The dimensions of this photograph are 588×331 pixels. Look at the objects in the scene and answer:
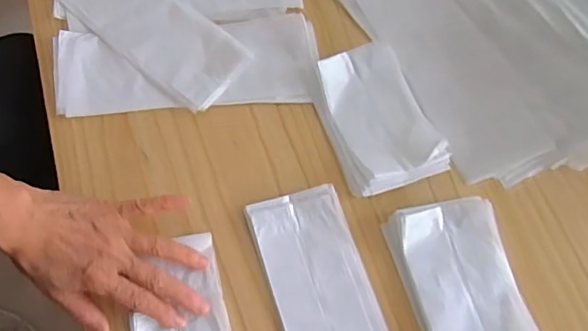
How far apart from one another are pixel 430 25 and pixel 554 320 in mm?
272

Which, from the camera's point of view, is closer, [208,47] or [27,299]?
[208,47]

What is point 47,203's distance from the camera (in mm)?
404

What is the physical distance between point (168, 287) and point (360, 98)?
0.802 feet

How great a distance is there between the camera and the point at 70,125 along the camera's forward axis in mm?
481

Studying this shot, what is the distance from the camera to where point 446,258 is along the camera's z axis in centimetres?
50.3

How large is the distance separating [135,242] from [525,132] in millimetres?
349

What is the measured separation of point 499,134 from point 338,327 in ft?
0.724

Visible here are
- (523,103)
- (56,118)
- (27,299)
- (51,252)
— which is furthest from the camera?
(27,299)

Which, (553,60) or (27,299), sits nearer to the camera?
(553,60)

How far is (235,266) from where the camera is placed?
1.609 feet

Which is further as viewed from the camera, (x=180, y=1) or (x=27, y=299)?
(x=27, y=299)

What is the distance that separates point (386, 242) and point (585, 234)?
6.76 inches

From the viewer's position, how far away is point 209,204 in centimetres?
49.4

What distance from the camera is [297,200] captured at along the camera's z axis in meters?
0.496

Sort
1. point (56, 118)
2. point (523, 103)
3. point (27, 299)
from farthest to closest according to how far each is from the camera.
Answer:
point (27, 299) → point (523, 103) → point (56, 118)

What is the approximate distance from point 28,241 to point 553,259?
441 millimetres

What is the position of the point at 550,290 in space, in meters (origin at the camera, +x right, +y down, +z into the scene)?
(0.204, 0.099, 0.536)

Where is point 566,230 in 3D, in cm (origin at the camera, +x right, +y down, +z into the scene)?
(22.4, 5.0, 54.9)

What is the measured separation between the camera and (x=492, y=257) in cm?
50.3

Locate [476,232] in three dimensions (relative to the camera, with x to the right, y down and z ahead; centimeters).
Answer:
(14.3, 5.1, 50.9)

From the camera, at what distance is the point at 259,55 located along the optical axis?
1.727ft

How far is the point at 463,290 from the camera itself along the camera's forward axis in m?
0.497
